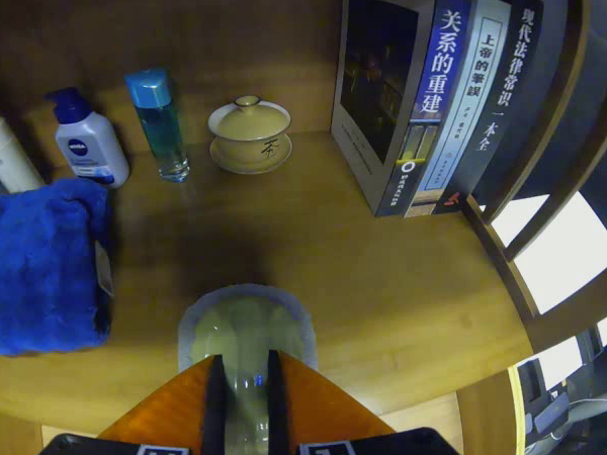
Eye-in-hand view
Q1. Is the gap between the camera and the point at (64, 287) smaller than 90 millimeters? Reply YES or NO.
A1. NO.

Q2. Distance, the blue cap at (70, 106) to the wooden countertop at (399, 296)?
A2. Approximately 363 millimeters.

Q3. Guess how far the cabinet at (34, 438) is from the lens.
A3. Approximately 207 millimeters.

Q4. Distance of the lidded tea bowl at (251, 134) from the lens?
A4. Approximately 305 millimeters.

